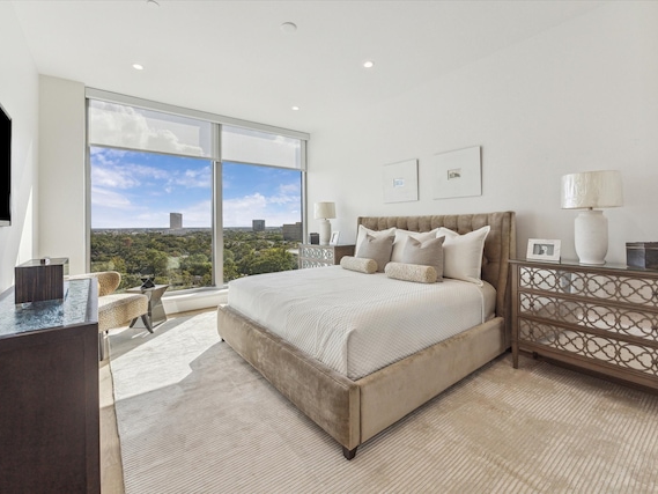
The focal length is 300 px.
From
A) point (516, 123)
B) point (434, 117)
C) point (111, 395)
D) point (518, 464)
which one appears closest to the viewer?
point (518, 464)

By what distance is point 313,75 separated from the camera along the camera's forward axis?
3.44m

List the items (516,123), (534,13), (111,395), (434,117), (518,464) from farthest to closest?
(434,117) → (516,123) → (534,13) → (111,395) → (518,464)

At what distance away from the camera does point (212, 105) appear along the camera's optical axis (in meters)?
4.13

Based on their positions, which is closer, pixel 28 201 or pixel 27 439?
pixel 27 439

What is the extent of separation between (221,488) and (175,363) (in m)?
1.50

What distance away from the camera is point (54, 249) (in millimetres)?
3255

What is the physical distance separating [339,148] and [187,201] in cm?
253

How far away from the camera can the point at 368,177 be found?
14.9ft

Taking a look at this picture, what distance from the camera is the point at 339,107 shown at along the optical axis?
14.4 feet

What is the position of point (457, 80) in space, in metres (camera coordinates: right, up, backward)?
(1.42, 1.85, -3.41)

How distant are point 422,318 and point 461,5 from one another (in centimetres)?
242

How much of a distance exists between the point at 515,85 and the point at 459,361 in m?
2.65

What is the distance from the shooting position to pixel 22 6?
7.21ft

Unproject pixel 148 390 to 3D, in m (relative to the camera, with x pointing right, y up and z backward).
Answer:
(-1.34, -1.06, -2.16)

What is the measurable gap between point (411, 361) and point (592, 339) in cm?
139

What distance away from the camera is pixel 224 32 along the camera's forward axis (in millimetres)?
2618

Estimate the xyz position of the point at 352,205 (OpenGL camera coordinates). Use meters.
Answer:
(0.36, 0.66, -4.82)

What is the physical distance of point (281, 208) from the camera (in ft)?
17.4

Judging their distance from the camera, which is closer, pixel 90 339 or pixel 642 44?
pixel 90 339

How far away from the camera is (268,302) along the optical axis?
90.5 inches

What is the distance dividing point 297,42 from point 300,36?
9 cm

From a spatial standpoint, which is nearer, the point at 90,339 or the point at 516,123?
the point at 90,339
